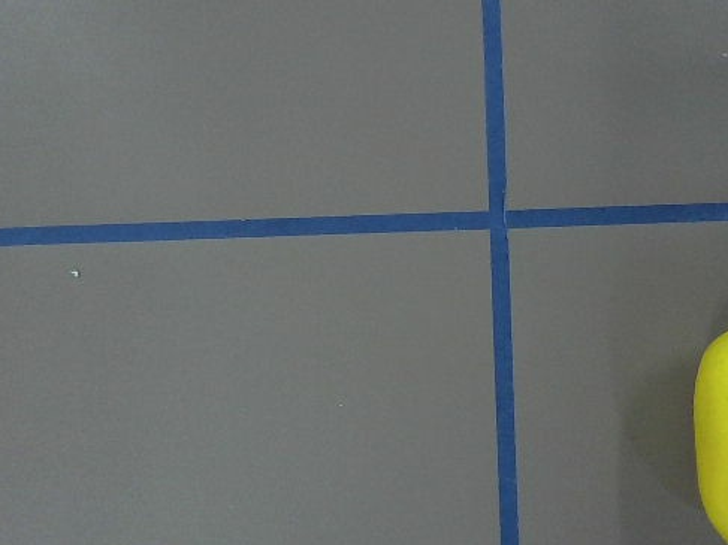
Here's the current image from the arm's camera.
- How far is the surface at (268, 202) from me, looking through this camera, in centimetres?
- 37.4 centimetres.
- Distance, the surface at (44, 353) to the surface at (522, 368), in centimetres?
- 25.8 centimetres.
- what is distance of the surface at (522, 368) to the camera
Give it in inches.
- 14.6 inches.
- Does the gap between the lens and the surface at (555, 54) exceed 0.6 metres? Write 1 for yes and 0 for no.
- 0
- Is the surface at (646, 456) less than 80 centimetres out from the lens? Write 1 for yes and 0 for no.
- 1
